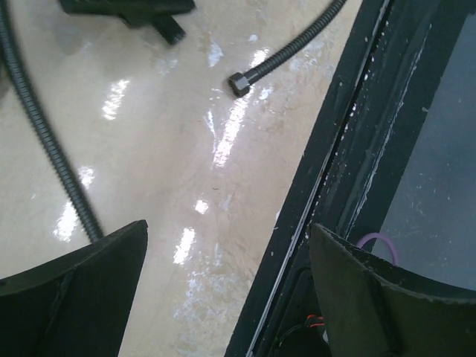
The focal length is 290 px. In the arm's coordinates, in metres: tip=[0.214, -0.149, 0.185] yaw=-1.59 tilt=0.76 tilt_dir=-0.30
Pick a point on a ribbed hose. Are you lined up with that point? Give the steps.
Ribbed hose: pixel (15, 67)
Going straight down, the gripper lands at: (190, 183)
Error right in the picture ≈ -0.148 m
Error up in the picture ≈ 0.106 m
Picture right, in the arm's axes = (cos(yaw), sin(yaw)) = (cos(-1.59), sin(-1.59)) = (-0.019, -1.000)
Picture up, in the arm's axes = (-sin(yaw), cos(yaw)) = (1.000, -0.019)
Move = error right * picture right + error up * picture up = -0.148 * (-0.019, -1.000) + 0.106 * (1.000, -0.019) = (0.109, 0.146) m
New position = tip + move = (0.214, -0.149) + (0.109, 0.146) = (0.323, -0.003) m
Length of the move = sqrt(0.109^2 + 0.146^2) = 0.182 m
Lined up (within 0.02 m)? 0.182 >= 0.02, so no
